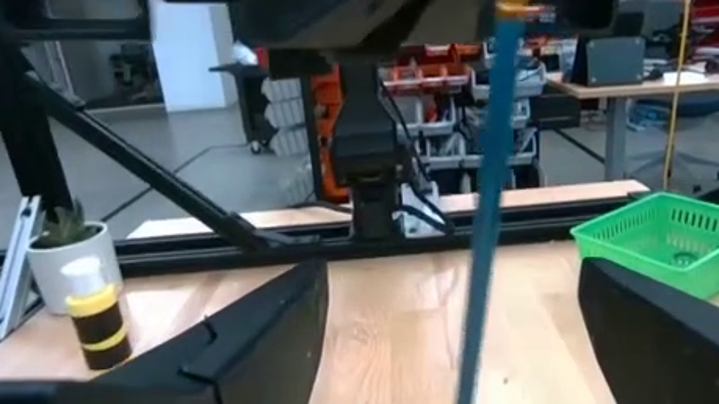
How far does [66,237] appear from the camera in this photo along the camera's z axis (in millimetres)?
533

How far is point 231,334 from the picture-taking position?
7.2cm

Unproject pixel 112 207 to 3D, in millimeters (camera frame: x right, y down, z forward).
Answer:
(-1542, 32, 3321)

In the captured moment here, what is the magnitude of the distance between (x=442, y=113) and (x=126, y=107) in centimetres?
448.0

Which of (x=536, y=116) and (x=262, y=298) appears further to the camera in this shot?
(x=536, y=116)

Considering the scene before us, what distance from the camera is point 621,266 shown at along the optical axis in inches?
3.75

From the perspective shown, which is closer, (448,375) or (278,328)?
(278,328)

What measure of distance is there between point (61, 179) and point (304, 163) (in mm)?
2163

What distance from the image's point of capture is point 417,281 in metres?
0.52

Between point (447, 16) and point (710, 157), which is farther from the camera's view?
point (710, 157)

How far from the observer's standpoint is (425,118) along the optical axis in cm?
214.8

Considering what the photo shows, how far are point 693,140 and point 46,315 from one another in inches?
163.77

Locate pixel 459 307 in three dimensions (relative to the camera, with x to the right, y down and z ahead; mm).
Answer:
(93, 98, 465)

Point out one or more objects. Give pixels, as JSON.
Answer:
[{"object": "thin blue paintbrush", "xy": [483, 220]}]

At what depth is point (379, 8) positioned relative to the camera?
0.11m

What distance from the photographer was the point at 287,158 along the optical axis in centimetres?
282.6

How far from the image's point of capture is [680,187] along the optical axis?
9.019ft

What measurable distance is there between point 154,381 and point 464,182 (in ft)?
7.04
